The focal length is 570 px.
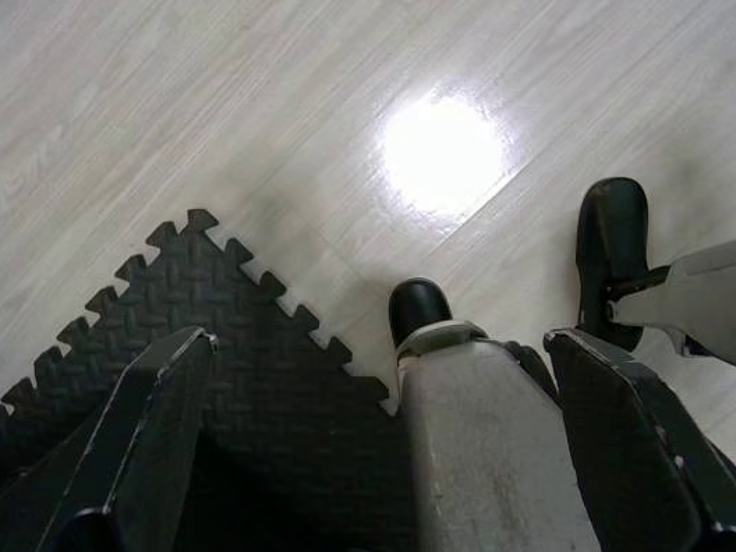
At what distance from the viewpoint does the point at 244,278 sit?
2.125ft

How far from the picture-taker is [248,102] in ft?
2.04

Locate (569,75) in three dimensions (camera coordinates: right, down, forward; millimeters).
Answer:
(213, -212, 608)

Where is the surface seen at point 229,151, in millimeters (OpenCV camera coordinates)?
(-155, -139, 629)

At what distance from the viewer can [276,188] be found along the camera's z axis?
2.079 feet

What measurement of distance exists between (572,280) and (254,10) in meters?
0.46

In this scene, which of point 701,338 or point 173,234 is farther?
point 173,234

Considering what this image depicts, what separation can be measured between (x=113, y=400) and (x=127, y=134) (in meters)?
0.63

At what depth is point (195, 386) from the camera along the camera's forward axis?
9.8cm

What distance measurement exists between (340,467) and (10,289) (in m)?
0.45

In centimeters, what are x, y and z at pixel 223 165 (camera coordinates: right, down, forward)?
(-16.2, -12.4, 63.1)

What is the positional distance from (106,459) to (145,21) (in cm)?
65.5

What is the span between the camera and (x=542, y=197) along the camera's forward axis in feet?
2.07

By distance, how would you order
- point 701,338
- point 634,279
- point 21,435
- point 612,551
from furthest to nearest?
point 21,435 → point 634,279 → point 701,338 → point 612,551

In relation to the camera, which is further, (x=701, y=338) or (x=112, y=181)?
(x=112, y=181)

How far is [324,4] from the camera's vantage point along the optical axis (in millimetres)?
601

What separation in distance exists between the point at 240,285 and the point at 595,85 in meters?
0.44

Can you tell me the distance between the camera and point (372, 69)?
0.61 m

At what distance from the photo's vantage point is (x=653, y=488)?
0.07 m

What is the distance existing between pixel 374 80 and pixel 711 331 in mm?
400

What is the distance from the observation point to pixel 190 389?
95mm

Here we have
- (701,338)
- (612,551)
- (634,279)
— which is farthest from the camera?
(634,279)
